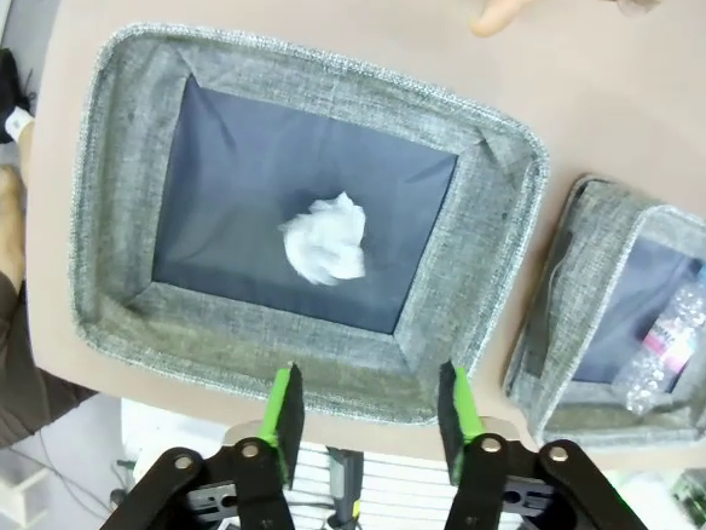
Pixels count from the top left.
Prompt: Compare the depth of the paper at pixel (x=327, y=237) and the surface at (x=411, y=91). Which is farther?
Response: paper at pixel (x=327, y=237)

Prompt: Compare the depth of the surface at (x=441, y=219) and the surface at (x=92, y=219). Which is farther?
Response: surface at (x=441, y=219)

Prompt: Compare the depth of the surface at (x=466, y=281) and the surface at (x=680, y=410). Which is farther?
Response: surface at (x=680, y=410)

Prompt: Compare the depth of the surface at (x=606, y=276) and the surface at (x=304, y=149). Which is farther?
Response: surface at (x=304, y=149)

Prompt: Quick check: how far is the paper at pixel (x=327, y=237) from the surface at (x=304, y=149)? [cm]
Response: 6.8

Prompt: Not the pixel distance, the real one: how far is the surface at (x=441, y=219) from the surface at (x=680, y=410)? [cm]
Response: 38.2

